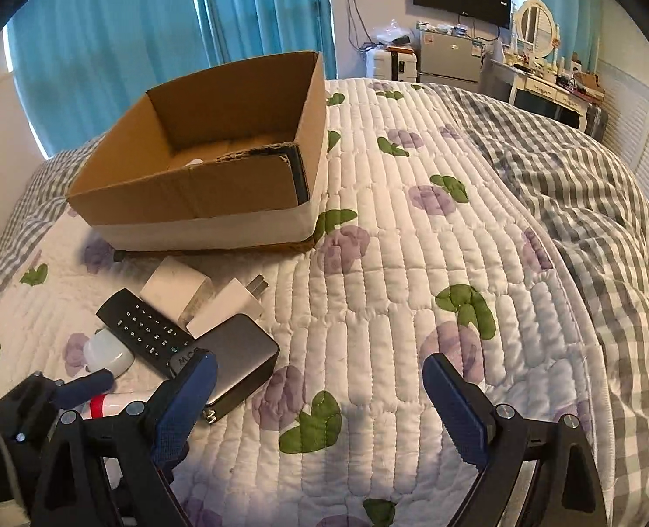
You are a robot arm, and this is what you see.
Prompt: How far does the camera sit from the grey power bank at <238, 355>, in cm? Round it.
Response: Roughly 15 centimetres.

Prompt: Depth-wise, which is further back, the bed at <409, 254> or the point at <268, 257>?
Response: The point at <268, 257>.

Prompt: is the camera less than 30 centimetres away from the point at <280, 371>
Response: Yes.

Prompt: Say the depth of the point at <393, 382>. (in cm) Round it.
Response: Roughly 15 centimetres.

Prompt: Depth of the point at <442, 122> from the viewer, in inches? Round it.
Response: Roughly 12 inches.

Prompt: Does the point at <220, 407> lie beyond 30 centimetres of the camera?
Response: No.

